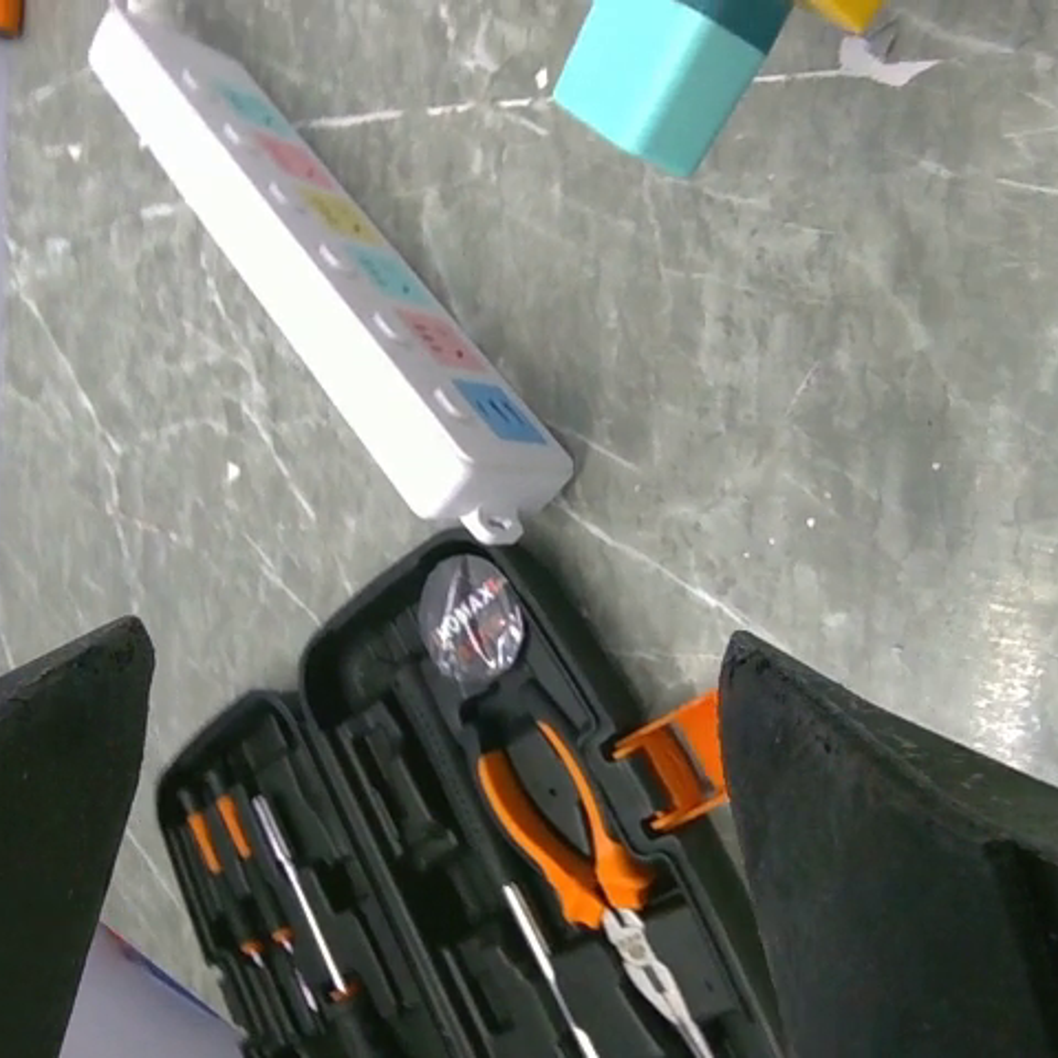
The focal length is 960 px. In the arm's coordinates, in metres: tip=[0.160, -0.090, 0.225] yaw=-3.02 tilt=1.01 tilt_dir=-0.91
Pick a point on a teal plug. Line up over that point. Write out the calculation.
Teal plug: at (666, 56)
Spot straight below the gripper: (865, 553)
Gap right in the picture ≈ -0.007 m
Gap up in the picture ≈ 0.120 m
Picture right, in the arm's axes = (cos(yaw), sin(yaw)) = (cos(-3.02), sin(-3.02)) = (-0.993, -0.121)
Picture up, in the arm's axes = (-sin(yaw), cos(yaw)) = (0.121, -0.993)
Move = gap right · picture right + gap up · picture up = -0.007 · (-0.993, -0.121) + 0.120 · (0.121, -0.993) = (0.021, -0.118) m
New position = tip + move = (0.160, -0.090) + (0.021, -0.118) = (0.181, -0.208) m
Length of the move = √(0.021² + (-0.118)²) = 0.120 m
Lined up before the move (within 0.02 m)? 0.120 ≥ 0.02, so no
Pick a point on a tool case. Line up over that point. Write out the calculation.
Tool case: at (408, 882)
Spot straight below the gripper: (865, 553)
Gap right in the picture ≈ -0.179 m
Gap up in the picture ≈ -0.157 m
Picture right, in the arm's axes = (cos(yaw), sin(yaw)) = (cos(-3.02), sin(-3.02)) = (-0.993, -0.121)
Picture up, in the arm's axes = (-sin(yaw), cos(yaw)) = (0.121, -0.993)
Move = gap right · picture right + gap up · picture up = -0.179 · (-0.993, -0.121) + (-0.157) · (0.121, -0.993) = (0.159, 0.178) m
New position = tip + move = (0.160, -0.090) + (0.159, 0.178) = (0.319, 0.088) m
Length of the move = √(0.159² + 0.178²) = 0.239 m
Lined up before the move (within 0.02 m)? 0.239 ≥ 0.02, so no
